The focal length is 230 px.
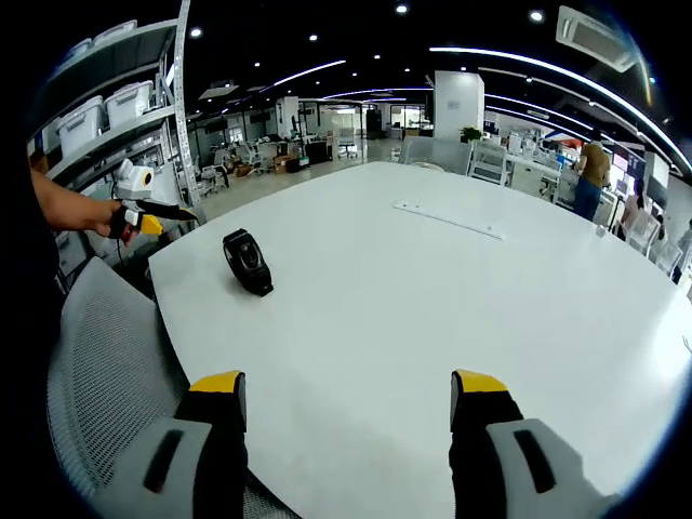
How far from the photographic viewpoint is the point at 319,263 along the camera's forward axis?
1.297 feet

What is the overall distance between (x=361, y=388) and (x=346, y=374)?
2.3cm

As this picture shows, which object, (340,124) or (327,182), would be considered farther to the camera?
(340,124)

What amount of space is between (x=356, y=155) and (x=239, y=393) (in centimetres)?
583.9

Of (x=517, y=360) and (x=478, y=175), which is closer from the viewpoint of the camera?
(x=517, y=360)

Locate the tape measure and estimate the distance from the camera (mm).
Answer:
(250,261), 314 mm

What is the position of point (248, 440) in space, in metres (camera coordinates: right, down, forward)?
(-0.099, 0.168, 0.158)

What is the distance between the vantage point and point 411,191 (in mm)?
703

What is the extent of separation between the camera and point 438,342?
0.817 feet

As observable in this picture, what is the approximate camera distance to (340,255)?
1.344 feet

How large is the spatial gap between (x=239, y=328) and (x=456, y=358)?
0.279m

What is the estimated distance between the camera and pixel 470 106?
400.3cm

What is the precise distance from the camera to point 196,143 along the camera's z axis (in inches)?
168.25

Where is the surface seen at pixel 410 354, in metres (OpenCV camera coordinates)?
(0.068, 0.098, 0.240)

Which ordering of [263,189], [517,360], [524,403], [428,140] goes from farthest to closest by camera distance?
[263,189], [428,140], [517,360], [524,403]

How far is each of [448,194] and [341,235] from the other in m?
0.446

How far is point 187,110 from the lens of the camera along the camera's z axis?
12.563 ft

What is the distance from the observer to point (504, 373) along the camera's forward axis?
199mm

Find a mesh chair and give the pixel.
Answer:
[98,378]
